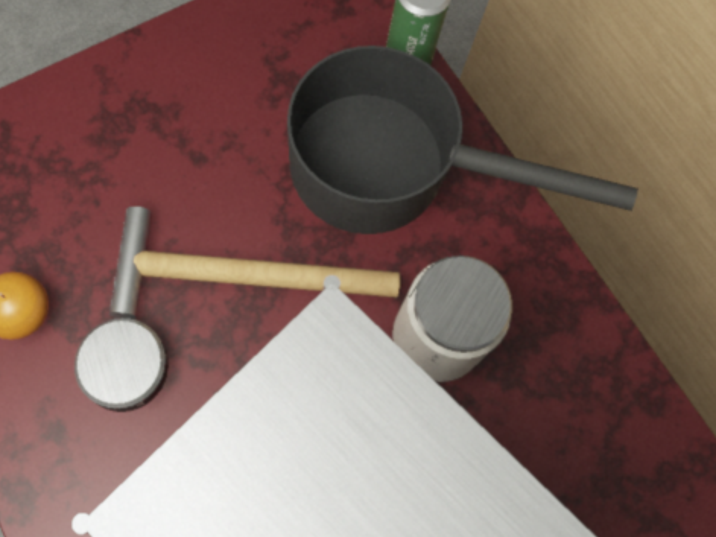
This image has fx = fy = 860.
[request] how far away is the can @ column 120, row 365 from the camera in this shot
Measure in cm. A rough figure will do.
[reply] Roughly 80 cm.
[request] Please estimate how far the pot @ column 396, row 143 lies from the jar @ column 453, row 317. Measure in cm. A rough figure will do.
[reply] Straight line: 26 cm.
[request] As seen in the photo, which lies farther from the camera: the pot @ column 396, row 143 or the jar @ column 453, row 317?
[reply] The pot, it's more distant.
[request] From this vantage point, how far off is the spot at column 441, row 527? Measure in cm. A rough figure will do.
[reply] 44 cm or so.
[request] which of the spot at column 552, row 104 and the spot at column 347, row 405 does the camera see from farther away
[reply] Looks like the spot at column 552, row 104.
